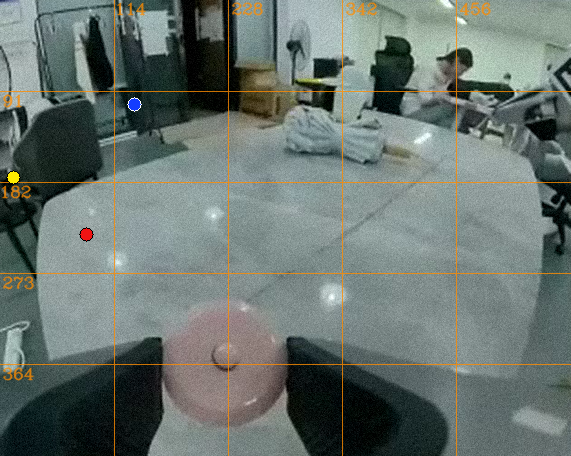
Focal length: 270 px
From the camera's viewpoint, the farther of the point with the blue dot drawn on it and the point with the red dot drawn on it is the point with the blue dot drawn on it.
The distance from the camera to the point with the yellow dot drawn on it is 93 centimetres.
